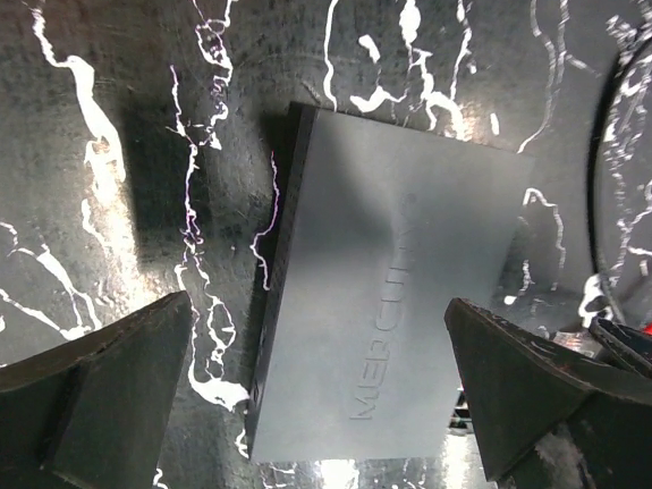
From the camera's viewpoint, the farther of pixel (x=211, y=365) and pixel (x=129, y=197) is pixel (x=211, y=365).
Checking pixel (x=539, y=259) against pixel (x=497, y=50), the farther from the camera turns out to be pixel (x=539, y=259).
The actual distance between pixel (x=536, y=36) and pixel (x=75, y=321) is close to 23.5 cm.
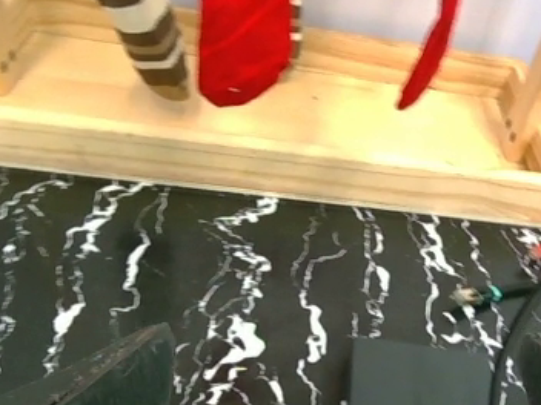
From the camera's viewpoint, the farther of pixel (x=8, y=118) and pixel (x=523, y=19) is pixel (x=523, y=19).
Checking pixel (x=177, y=106) against pixel (x=429, y=349), the farther from the camera turns out to be pixel (x=177, y=106).
The actual distance between pixel (x=177, y=106) and pixel (x=199, y=404) is close to 33.6 cm.
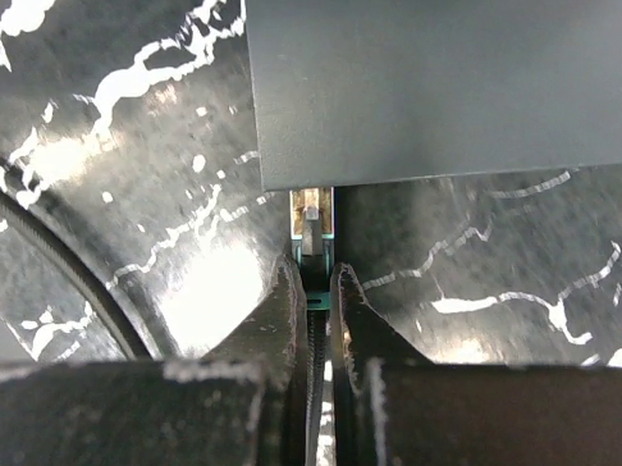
From the camera's viewpoint, the farther of pixel (x=113, y=165) and pixel (x=529, y=109) is pixel (x=113, y=165).
Checking pixel (x=50, y=214) against pixel (x=228, y=407), the farther from the camera turns out to be pixel (x=50, y=214).
The actual distance between pixel (x=113, y=165) and pixel (x=246, y=145) is close to 4.1 cm.
